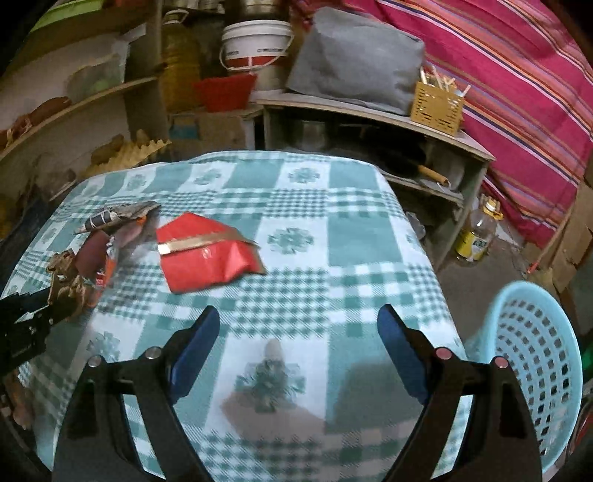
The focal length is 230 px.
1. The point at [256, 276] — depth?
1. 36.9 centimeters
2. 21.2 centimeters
2
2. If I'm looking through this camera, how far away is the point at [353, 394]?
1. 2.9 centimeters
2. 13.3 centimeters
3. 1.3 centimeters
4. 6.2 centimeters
2
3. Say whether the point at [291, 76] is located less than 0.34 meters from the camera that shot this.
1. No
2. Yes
1
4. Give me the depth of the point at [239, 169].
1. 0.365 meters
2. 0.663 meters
1
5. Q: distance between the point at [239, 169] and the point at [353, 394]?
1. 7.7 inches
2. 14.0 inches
2
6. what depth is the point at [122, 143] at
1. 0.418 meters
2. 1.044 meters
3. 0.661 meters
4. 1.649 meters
3
